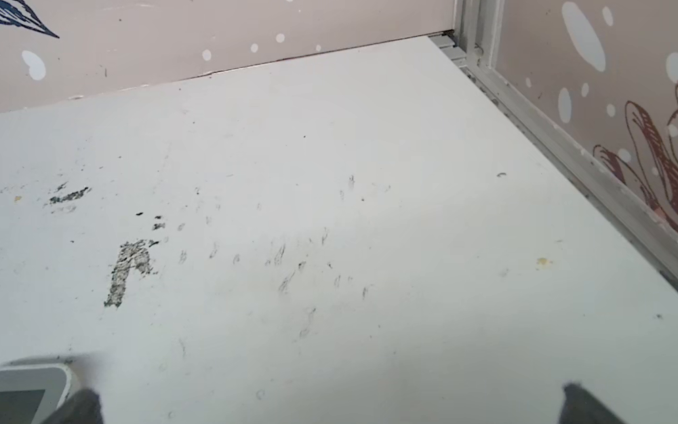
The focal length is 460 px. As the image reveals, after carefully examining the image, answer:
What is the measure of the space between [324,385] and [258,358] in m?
0.035

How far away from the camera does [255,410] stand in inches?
8.52

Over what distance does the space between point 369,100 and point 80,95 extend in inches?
11.81

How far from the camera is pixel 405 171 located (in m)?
0.321

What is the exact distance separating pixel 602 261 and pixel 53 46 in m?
0.486

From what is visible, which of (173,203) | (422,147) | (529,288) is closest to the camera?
(529,288)

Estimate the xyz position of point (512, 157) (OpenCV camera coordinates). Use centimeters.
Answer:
(12.3, -3.9, 32.5)

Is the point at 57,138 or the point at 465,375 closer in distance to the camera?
the point at 465,375

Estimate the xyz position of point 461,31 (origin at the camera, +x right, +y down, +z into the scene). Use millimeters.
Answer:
(138, -193, 498)

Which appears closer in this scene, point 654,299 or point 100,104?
point 654,299

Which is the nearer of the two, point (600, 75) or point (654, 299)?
point (654, 299)

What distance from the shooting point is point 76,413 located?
8.9 centimetres

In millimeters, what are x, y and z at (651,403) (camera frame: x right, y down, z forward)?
(133, 74, 209)

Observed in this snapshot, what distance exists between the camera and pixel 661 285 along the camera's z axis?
24.7 centimetres

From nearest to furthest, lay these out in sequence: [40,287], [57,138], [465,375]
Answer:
[465,375], [40,287], [57,138]

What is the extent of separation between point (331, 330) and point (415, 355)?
0.043 metres

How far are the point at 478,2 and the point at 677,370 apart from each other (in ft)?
1.220

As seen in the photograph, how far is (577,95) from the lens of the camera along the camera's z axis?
15.32 inches

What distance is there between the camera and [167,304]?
0.841ft

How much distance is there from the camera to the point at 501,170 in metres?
0.315

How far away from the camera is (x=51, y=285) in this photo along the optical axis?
27.1cm

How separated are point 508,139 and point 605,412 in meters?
0.274

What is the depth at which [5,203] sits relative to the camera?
0.322 meters
